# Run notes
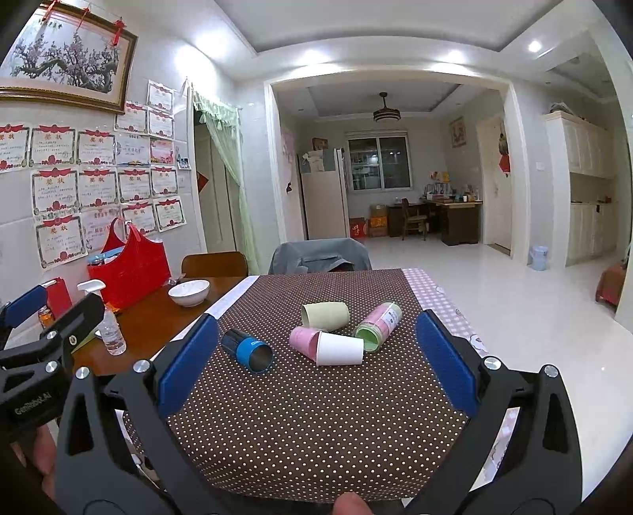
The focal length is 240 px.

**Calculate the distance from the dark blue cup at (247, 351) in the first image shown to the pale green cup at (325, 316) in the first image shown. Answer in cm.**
Approx. 20 centimetres.

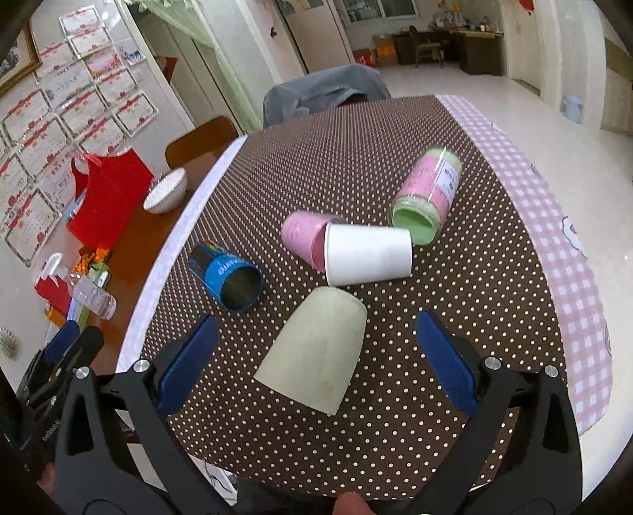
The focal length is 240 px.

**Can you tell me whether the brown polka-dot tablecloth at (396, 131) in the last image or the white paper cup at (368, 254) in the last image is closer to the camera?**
The white paper cup.

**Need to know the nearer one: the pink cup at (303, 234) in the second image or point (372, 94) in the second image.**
The pink cup at (303, 234) in the second image.

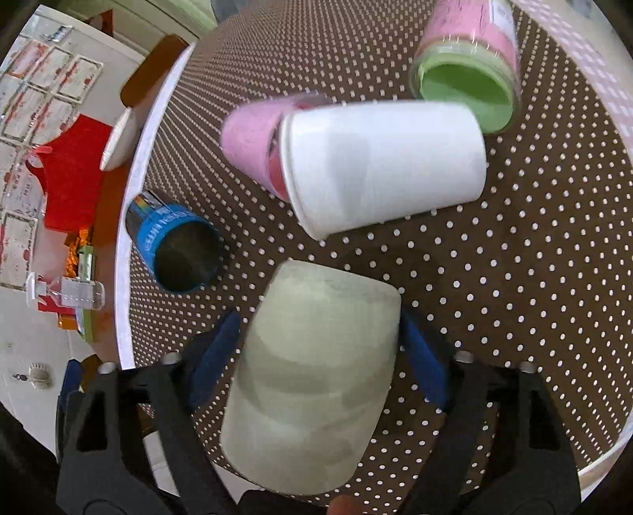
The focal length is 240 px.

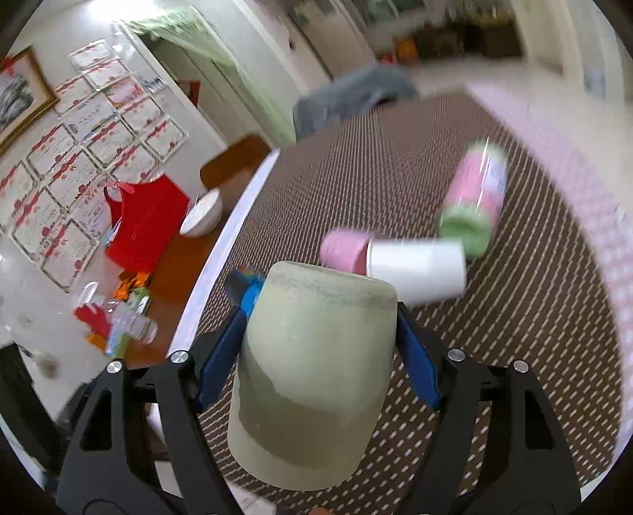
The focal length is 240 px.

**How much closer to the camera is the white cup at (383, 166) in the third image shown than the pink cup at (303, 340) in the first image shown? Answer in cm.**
38 centimetres.

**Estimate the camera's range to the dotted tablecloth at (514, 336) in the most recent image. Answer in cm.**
Approx. 16 centimetres.

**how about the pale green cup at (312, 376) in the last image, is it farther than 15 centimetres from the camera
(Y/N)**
N.

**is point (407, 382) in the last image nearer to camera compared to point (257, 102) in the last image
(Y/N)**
Y.

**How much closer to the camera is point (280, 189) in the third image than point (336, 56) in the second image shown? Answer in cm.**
268 centimetres.

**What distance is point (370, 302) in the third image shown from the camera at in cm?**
Approx. 9 centimetres.

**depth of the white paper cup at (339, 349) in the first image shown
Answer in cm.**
Approx. 43 centimetres.

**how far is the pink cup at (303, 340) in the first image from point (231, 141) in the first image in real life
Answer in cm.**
Approx. 234 centimetres.

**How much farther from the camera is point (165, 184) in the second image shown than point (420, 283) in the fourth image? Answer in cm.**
46 centimetres.

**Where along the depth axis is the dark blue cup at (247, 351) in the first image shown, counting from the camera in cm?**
Approx. 43 centimetres.

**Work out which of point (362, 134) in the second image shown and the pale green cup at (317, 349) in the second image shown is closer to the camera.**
The pale green cup at (317, 349) in the second image shown.

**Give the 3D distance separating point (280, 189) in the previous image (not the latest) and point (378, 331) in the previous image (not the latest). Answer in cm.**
Approx. 9 centimetres.

